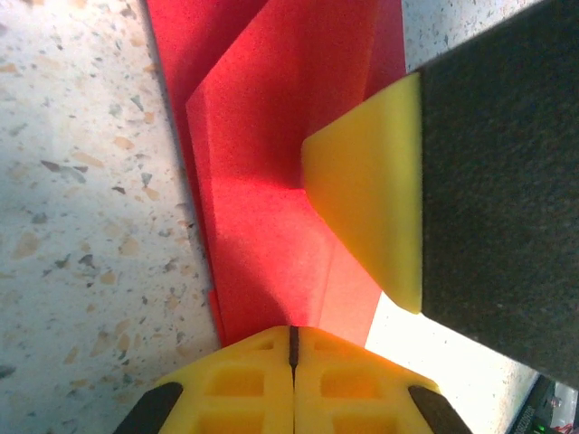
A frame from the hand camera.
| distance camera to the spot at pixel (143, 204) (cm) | 7 |
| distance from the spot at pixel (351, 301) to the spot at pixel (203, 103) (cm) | 8 |
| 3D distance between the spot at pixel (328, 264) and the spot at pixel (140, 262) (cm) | 5 |
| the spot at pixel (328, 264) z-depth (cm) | 10 |
